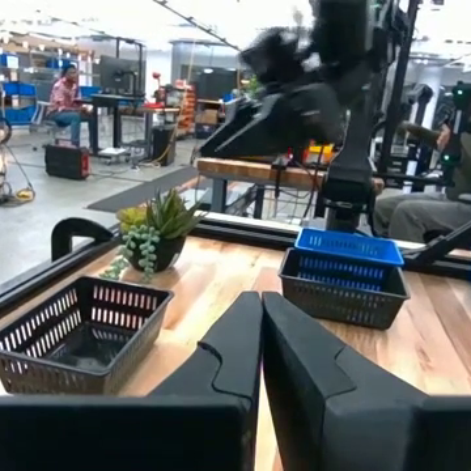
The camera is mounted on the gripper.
Would the black basket at x=346, y=289 make it through a 5.8 cm-wide passage? Answer: No
Need depth of the black basket at x=346, y=289 from the camera. Tell me briefly. Answer: 49.3 cm from the camera.
